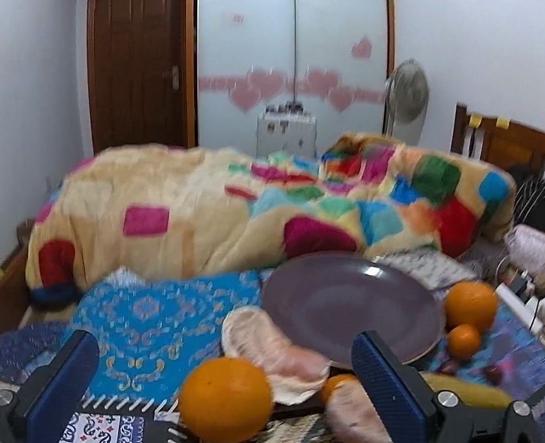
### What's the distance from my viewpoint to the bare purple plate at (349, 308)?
31.2 cm.

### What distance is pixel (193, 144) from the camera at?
202.9 cm.

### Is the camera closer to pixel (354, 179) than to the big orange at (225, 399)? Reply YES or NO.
NO.

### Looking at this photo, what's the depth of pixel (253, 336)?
24.2 cm.

